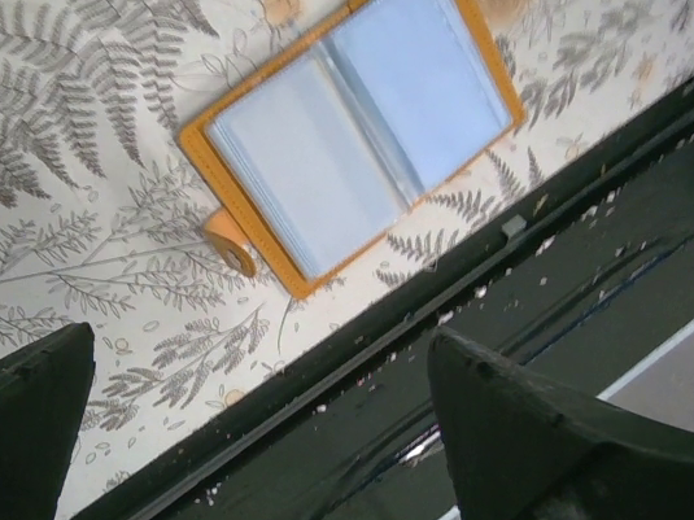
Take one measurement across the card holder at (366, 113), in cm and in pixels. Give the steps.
True size ≈ 15.7 cm
Edge pixels: (235, 218), (486, 28)
Size in the image = √((486 - 235)² + (218 - 28)²) = 315 px
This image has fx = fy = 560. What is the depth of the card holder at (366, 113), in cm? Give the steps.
Distance from the camera = focal length × true size / size in the image = 560 × 15.7 / 315 = 27.9 cm
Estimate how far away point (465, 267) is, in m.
0.318
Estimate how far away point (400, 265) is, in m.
0.302
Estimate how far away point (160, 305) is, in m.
0.271
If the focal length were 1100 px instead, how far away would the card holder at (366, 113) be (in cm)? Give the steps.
Distance from the camera = focal length × true size / size in the image = 1100 × 15.7 / 315 = 54.8 cm
